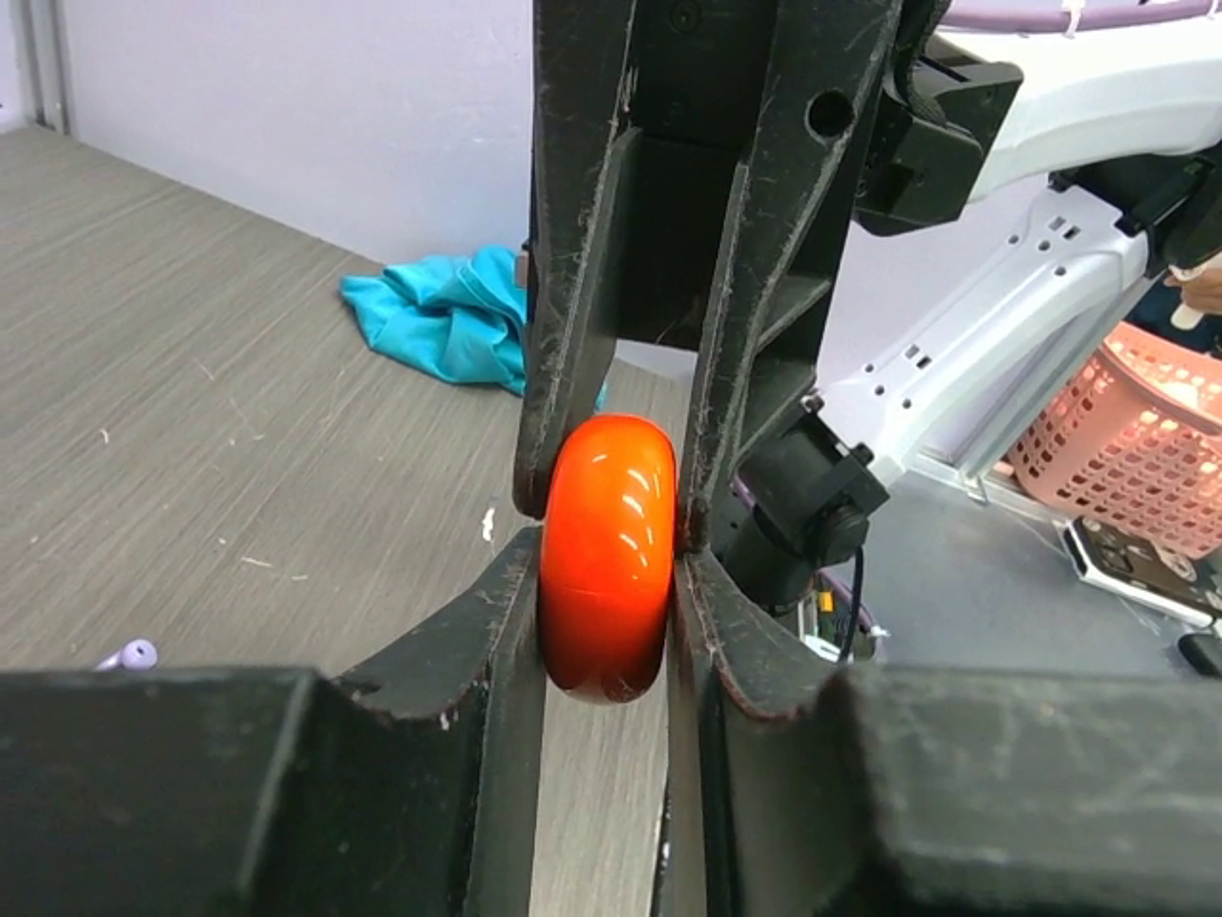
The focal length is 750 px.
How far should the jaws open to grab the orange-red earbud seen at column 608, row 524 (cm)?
About 2.1cm across.

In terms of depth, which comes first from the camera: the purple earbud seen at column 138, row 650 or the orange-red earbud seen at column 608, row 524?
The orange-red earbud is closer to the camera.

